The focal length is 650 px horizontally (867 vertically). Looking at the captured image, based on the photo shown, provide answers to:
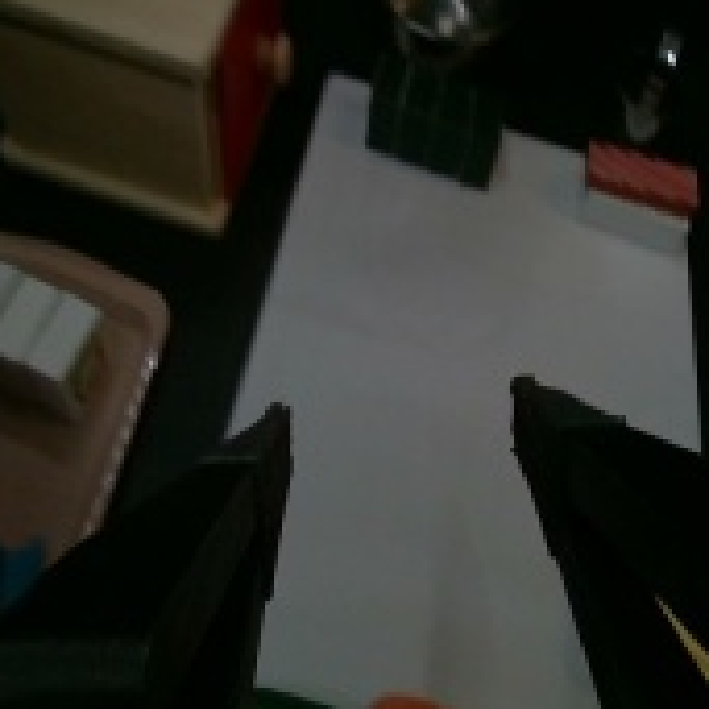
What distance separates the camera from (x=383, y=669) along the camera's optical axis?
0.305 metres

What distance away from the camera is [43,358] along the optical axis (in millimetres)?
309

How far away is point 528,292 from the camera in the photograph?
1.266ft

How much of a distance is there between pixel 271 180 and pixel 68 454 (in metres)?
0.166

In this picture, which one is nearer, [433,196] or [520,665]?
[520,665]

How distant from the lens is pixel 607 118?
17.60 inches

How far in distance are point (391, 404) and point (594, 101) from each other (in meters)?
0.239

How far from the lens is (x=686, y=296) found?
1.294 ft

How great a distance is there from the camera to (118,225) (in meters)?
0.384

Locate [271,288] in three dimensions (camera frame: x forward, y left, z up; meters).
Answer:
(0.375, 0.047, 0.029)

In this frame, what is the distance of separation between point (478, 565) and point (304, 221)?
0.180 meters

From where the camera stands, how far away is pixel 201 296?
1.220 ft

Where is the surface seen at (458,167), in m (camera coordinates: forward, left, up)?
(0.408, -0.066, 0.089)

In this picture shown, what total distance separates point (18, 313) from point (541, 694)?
0.923 ft

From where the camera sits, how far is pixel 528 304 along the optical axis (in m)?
0.383

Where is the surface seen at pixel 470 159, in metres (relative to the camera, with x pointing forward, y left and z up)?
(0.403, -0.073, 0.092)

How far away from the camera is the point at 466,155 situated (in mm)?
401

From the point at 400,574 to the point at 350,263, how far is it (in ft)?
0.455

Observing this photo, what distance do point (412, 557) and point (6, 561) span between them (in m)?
0.188
